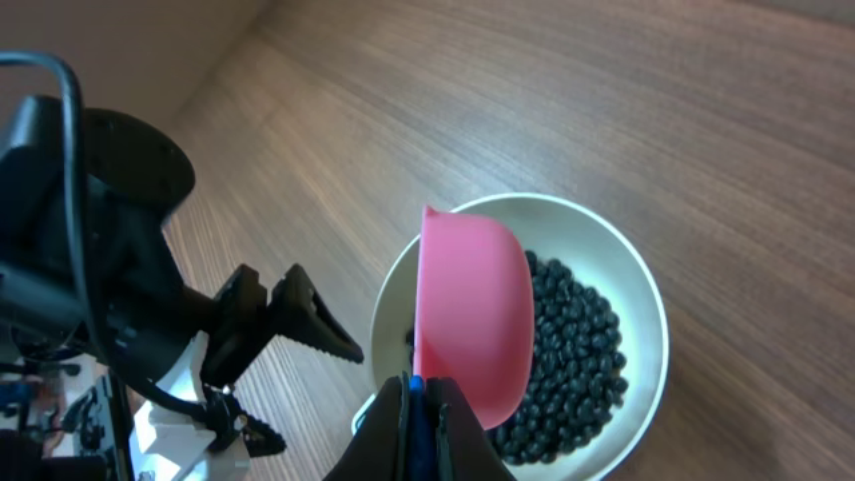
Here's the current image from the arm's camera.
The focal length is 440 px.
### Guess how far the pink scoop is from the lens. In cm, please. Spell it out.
Twelve centimetres

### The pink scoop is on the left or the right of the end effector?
Right

